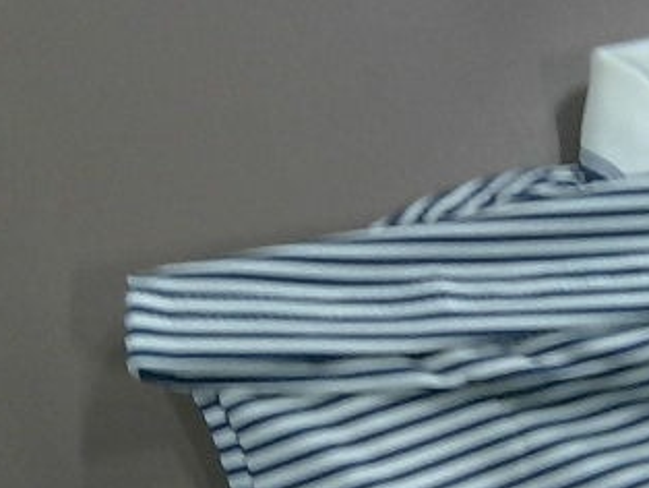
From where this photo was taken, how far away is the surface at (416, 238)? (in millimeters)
Approx. 276 millimeters
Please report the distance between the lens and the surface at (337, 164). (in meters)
Approx. 0.295 meters
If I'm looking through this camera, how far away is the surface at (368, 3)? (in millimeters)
Approx. 320 millimeters
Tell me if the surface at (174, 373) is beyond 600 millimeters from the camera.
No
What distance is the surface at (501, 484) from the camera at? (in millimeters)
Approx. 258 millimeters
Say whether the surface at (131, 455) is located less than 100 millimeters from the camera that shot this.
No
